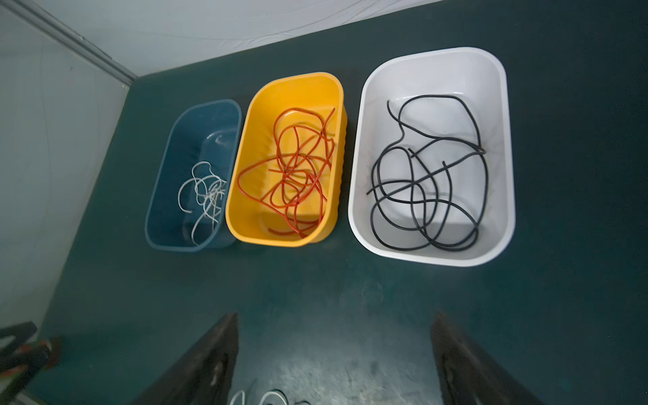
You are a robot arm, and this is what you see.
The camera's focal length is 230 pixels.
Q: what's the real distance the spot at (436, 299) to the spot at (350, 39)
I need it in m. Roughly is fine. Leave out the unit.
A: 0.44
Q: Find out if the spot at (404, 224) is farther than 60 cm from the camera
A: no
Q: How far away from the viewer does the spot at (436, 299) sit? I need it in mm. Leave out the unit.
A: 271
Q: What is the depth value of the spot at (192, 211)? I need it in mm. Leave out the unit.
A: 435
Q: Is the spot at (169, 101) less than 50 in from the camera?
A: yes
